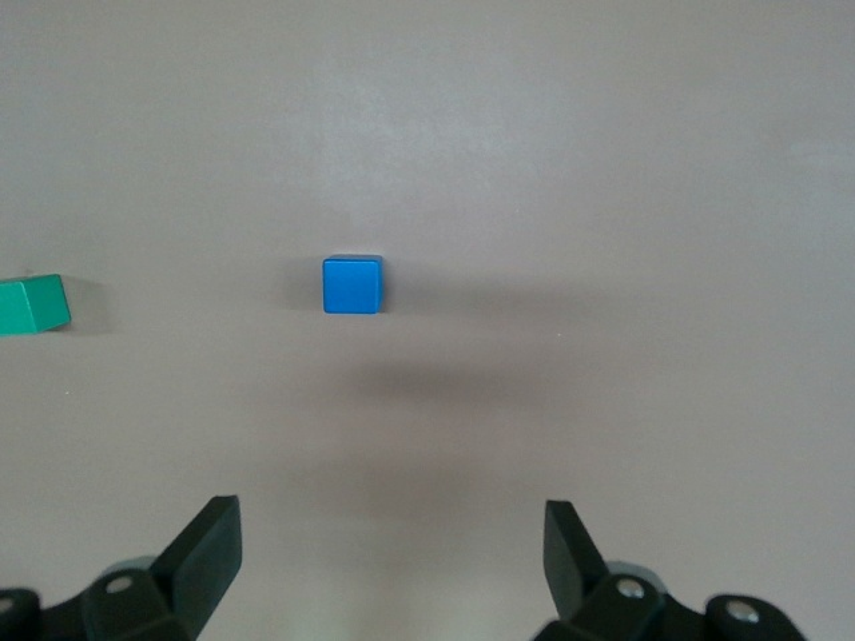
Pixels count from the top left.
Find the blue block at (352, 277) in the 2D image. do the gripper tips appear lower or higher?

Lower.

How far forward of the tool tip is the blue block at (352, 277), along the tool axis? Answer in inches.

12.4 in.

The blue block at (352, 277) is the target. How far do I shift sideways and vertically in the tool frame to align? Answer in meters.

Left: 0.057 m / up: 0.065 m.

